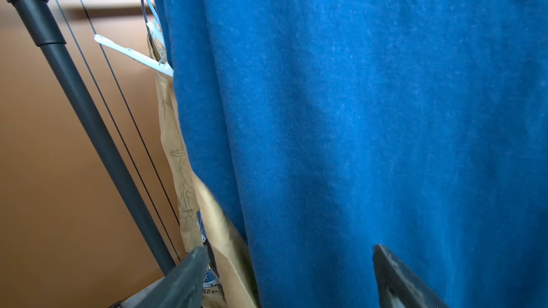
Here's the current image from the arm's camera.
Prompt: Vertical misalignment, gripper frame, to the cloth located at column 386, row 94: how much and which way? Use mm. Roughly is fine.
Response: 56 millimeters up

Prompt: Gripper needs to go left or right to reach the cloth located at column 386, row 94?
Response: right

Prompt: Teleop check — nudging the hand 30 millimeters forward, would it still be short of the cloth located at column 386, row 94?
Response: yes

